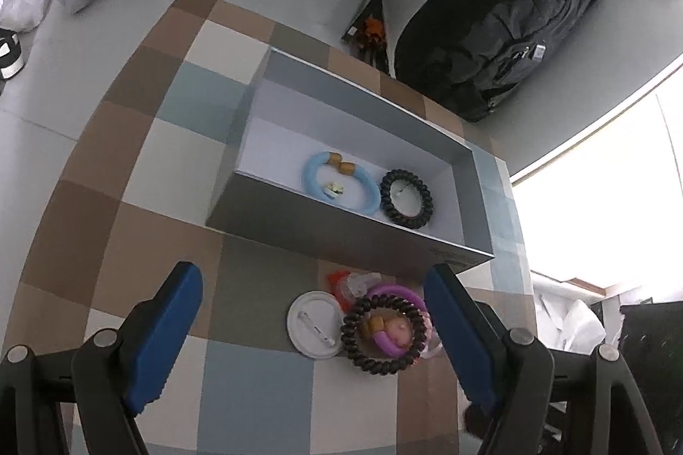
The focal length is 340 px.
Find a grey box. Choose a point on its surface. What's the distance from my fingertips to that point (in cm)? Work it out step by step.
Where the fingertips would meet: at (310, 270), depth ≈ 13.1 cm
Grey box: at (298, 110), depth ≈ 23.2 cm
Ahead = object depth − fingertip depth = 23.2 − 13.1 = 10.1 cm
Right of the fingertips ≈ -0.8 cm
Down from the fingertips ≈ -8.4 cm
Straight-line distance = √(ahead² + right² + down²) = √(10.1² + (-0.8)² + (-8.4)²) = 13.2 cm
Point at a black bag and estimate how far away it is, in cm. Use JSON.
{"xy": [478, 36], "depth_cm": 45.9}
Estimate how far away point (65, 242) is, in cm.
13.9
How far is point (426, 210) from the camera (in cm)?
26.6
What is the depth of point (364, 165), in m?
0.27
